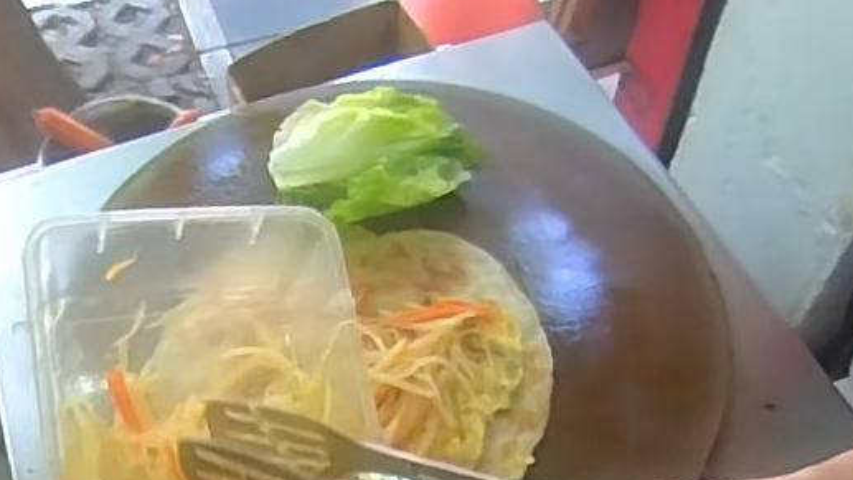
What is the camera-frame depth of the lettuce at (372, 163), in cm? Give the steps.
Edges: (272, 179), (463, 127)
Physical size across the line of sight ≈ 12.5 cm
Size in pixels = sqrt((463 - 272)^2 + (179 - 127)^2) = 198 px
Focal length ≈ 960 px
Depth = focal length * physical size / size in pixels = 960 * 12.5 / 198 = 60.6 cm
